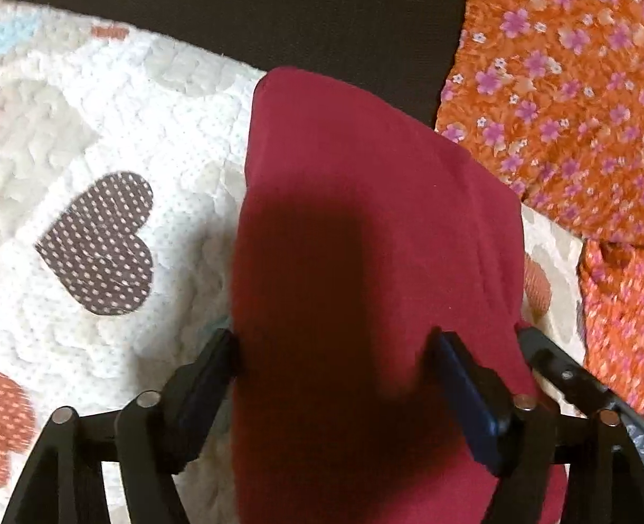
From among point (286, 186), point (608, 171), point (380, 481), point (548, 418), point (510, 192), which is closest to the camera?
point (548, 418)

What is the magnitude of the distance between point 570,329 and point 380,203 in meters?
0.388

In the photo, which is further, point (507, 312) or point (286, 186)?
point (507, 312)

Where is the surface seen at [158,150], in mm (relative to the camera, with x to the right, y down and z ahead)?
(-99, -67, 171)

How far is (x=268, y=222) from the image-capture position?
0.396 ft

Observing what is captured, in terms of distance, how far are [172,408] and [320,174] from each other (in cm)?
10.0

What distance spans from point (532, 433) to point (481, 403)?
0.017 m

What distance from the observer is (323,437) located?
0.314 ft

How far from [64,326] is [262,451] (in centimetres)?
11.0

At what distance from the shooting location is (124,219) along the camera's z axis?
0.149 metres

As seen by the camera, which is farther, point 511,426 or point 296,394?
point 296,394

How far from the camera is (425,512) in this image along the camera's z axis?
87 millimetres

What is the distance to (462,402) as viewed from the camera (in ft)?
0.274

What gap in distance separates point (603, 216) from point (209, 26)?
2.097 ft

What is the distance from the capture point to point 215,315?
0.511 feet

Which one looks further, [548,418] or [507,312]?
[507,312]

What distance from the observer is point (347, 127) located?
0.474 ft

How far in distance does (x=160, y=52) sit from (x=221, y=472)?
29.7 cm

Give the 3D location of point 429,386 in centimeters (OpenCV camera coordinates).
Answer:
(3.9, 4.6, 11.0)

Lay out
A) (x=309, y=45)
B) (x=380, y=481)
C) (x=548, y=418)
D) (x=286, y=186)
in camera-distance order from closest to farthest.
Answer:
(x=548, y=418) < (x=380, y=481) < (x=286, y=186) < (x=309, y=45)

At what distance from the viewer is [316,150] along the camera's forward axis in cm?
13.3

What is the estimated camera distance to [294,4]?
22.4cm

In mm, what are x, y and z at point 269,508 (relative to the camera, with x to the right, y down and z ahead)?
(-18, 82, 85)
